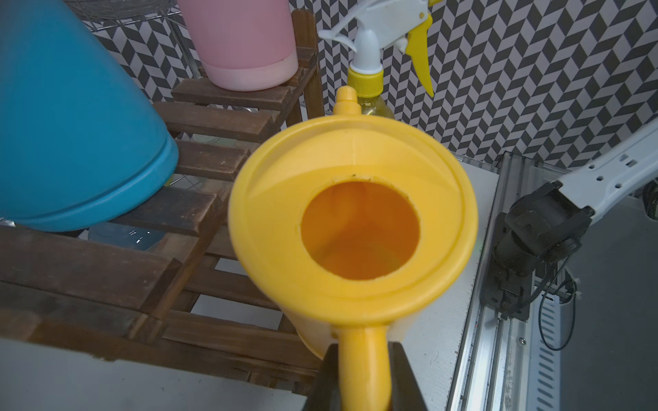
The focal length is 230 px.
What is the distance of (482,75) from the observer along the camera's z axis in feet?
1.637

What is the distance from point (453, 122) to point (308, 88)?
49.2cm

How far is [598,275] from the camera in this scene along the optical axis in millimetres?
396

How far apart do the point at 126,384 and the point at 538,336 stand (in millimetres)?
597

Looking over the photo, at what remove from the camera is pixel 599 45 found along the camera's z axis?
1.304 feet

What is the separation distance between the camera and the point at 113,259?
0.347ft

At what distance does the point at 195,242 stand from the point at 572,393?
47.3 centimetres

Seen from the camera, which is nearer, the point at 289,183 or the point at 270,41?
the point at 289,183

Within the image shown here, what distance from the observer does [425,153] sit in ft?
0.299

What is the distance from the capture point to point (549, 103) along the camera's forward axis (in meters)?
0.484

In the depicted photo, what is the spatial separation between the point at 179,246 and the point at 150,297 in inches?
1.02

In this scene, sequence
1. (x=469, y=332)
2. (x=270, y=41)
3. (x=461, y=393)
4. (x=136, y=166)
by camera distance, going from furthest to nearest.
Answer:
1. (x=469, y=332)
2. (x=461, y=393)
3. (x=270, y=41)
4. (x=136, y=166)

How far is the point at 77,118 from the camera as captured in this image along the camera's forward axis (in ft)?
0.301

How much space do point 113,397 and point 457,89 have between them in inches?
31.36

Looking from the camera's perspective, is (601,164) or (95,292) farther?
(601,164)

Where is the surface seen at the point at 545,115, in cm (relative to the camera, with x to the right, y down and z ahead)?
(43.8, -21.0, 50.3)

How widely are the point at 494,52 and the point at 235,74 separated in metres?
0.524

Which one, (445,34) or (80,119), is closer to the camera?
(80,119)

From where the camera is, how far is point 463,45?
475mm

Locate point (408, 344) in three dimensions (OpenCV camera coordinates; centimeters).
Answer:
(9.4, 17.7, 34.3)

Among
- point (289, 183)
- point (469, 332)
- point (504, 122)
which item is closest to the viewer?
point (289, 183)

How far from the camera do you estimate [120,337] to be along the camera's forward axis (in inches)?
3.59

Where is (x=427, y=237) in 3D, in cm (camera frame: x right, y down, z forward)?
(2.6, 0.6, 7.4)
